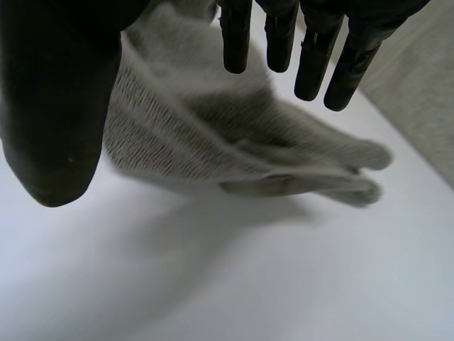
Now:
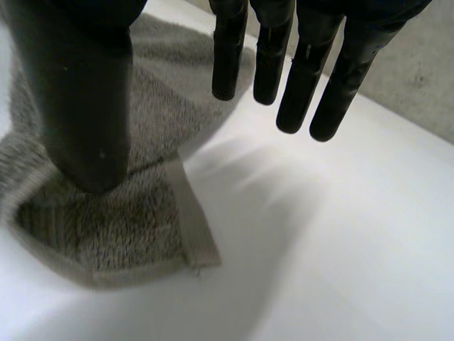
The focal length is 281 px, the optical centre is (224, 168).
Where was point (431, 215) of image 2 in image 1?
[412, 273]
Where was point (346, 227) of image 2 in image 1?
[324, 261]
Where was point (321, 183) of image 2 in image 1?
[318, 214]
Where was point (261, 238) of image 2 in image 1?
[245, 249]
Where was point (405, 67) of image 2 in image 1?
[453, 119]
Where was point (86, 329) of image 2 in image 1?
[88, 280]
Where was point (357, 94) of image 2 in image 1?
[395, 130]
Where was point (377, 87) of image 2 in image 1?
[417, 130]
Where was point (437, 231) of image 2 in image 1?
[410, 290]
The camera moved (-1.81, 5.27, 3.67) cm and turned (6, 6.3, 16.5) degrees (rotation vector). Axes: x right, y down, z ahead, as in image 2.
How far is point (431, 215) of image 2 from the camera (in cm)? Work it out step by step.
In image 1: (412, 273)
Lens distortion: small
Corrected for the turn = (412, 273) rotated by (-6, -6.3, -16.5) degrees = (401, 246)
Disparity in y = 246 − 215 = 31 px
Pixels from centre = 246 − 168 = 78 px
Depth = (focal length × move down − pixels from centre × move ahead) / disparity = (281 × 5.27 − 78 × 3.67) / 31 = (1480.87 − 286.26) / 31 = 1194.61 / 31 = 38.5 cm
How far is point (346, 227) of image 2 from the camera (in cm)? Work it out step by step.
In image 1: (324, 261)
Lens distortion: small
Corrected for the turn = (324, 261) rotated by (-6, -6.3, -16.5) degrees = (320, 262)
Disparity in y = 262 − 227 = 35 px
Pixels from centre = 262 − 168 = 94 px
Depth = (focal length × move down − pixels from centre × move ahead) / disparity = (281 × 5.27 − 94 × 3.67) / 35 = (1480.87 − 344.98) / 35 = 1135.89 / 35 = 32.5 cm
